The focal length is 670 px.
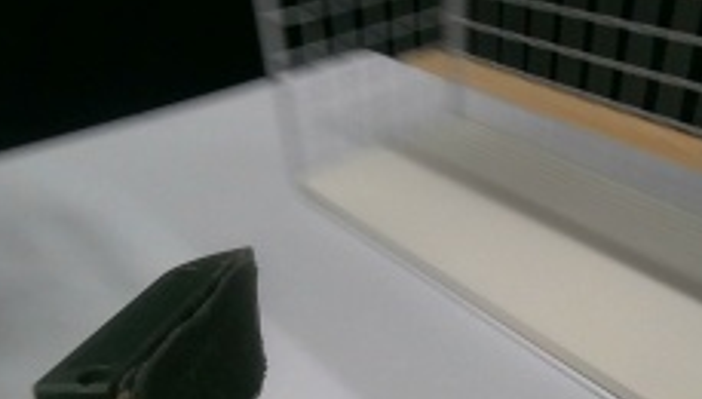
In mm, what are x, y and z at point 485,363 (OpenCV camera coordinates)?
(68, 82, 324)

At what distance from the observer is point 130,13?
3.171ft

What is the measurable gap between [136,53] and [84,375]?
3.213 ft

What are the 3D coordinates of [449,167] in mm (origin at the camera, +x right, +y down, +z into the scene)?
(71, -23, 474)

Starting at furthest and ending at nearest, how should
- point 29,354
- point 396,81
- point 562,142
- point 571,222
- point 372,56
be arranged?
point 372,56, point 396,81, point 562,142, point 571,222, point 29,354

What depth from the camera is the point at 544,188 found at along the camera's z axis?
437 millimetres

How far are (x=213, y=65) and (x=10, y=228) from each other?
599 mm

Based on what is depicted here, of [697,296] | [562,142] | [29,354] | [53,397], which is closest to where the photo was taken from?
[53,397]

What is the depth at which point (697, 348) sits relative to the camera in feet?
0.964

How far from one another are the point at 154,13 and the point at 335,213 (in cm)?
64.5

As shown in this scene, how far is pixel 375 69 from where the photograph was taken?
2.286 ft

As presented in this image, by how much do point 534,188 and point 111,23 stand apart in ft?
2.342

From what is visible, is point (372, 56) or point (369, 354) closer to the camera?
point (369, 354)

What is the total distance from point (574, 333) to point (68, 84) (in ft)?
2.711

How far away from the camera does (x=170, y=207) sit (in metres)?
0.490

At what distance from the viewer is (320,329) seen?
14.15 inches

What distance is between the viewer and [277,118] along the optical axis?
0.610 m

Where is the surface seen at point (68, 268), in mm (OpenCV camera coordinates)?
(-169, 43, 433)

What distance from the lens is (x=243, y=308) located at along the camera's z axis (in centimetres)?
8.8

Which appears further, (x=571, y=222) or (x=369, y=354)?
(x=571, y=222)

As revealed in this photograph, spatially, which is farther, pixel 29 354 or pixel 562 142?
pixel 562 142

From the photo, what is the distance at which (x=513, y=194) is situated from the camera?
43.3 centimetres

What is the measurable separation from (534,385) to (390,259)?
0.130 meters
